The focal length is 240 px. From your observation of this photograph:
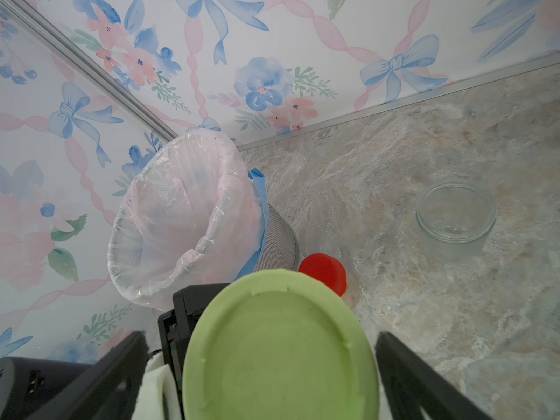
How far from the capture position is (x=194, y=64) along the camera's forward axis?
1.922ft

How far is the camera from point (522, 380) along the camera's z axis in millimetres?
317

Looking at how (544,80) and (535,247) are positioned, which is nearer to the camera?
(535,247)

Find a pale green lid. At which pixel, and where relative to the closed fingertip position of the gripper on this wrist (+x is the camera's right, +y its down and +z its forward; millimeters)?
(280, 348), offset (6, 3, 3)

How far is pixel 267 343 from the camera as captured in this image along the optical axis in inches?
3.88

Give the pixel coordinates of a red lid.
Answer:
(322,272)

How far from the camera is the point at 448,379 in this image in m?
0.346

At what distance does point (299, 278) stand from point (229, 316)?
0.033 m

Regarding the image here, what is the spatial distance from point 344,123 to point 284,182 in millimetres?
213

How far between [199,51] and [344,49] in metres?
0.338

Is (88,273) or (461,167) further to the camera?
(88,273)

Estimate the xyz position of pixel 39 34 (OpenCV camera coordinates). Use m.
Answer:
(-0.579, -0.396, 0.527)

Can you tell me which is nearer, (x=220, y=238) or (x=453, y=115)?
(x=220, y=238)

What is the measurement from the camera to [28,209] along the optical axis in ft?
1.589

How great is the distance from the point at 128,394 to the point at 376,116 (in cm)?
64.4

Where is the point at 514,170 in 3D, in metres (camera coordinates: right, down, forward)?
(0.383, -0.060, 0.413)

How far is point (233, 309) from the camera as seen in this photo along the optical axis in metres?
0.098

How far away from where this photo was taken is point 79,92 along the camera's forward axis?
59.8cm

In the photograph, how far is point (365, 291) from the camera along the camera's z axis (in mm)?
440
